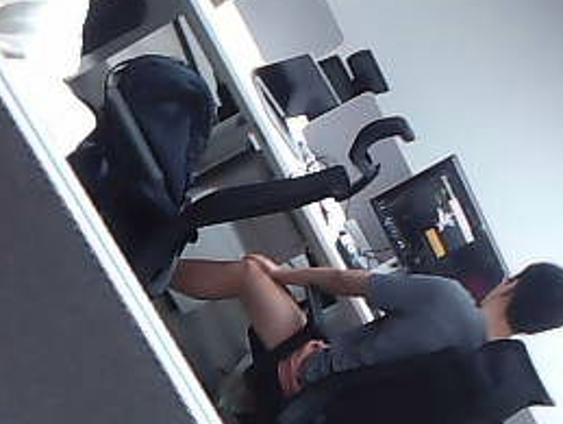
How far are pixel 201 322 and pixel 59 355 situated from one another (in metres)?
3.117

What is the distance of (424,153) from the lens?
436.4cm

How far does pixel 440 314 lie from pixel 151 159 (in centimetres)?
91.2

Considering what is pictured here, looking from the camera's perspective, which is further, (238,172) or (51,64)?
(238,172)

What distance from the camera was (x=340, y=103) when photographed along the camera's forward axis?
3.703 meters

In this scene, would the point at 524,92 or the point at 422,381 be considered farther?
the point at 524,92

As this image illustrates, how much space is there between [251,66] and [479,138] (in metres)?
1.554

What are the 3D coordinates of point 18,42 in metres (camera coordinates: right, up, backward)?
(-0.280, 0.179, -1.089)

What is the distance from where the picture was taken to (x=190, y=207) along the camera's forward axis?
246.8cm

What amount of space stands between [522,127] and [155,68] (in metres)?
2.440

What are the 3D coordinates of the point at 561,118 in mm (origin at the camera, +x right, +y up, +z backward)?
(1280, 423, -4557)

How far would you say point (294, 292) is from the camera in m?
3.245

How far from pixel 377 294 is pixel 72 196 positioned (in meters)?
2.610

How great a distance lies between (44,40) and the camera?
1.104m

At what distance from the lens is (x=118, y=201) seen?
2.459 meters

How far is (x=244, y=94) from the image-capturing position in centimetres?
315.2

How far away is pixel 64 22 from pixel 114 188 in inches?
52.84

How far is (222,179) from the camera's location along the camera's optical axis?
3.383m

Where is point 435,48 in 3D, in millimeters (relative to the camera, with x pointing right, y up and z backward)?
(709, 742, -4627)

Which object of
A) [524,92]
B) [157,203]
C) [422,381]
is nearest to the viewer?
[157,203]

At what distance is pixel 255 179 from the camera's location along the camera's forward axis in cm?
337.6

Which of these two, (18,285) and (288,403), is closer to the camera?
(18,285)

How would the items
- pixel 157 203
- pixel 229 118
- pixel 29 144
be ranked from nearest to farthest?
pixel 29 144 < pixel 157 203 < pixel 229 118
